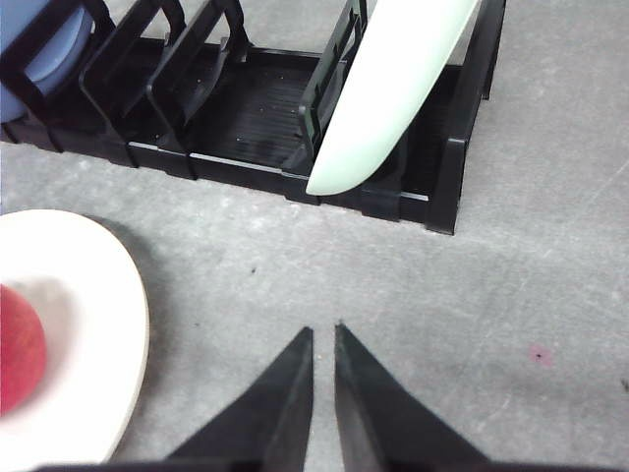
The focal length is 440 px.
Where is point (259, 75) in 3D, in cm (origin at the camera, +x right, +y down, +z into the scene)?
(-4.8, -12.2, 34.1)

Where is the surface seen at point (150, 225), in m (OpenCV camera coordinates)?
(-0.114, -0.006, 0.296)

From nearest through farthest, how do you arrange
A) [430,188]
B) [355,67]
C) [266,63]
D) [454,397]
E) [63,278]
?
[355,67] → [454,397] → [430,188] → [63,278] → [266,63]

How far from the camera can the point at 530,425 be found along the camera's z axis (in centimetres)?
20.1

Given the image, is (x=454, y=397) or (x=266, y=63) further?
(x=266, y=63)

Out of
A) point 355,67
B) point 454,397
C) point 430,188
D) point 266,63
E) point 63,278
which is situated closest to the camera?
point 355,67

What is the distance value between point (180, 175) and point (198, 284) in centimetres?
8.6

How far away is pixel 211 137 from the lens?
31.5 cm

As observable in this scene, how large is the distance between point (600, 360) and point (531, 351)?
3.0cm

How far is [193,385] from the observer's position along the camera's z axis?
9.36 inches

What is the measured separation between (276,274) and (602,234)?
0.179 metres

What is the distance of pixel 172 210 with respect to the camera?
0.299 metres

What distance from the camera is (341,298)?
0.809 ft

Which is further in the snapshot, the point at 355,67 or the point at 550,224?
the point at 550,224

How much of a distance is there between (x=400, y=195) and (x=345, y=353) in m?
0.154

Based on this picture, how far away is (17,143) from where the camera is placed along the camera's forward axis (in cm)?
36.2

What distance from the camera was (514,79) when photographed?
0.301 m

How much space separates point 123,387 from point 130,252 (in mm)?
91

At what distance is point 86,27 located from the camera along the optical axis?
1.171 ft

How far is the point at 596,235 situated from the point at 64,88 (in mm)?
380

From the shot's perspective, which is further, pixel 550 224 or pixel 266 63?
pixel 266 63

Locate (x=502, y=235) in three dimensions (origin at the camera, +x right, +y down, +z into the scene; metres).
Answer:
(0.100, 0.000, 0.248)

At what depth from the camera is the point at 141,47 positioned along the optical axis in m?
0.350
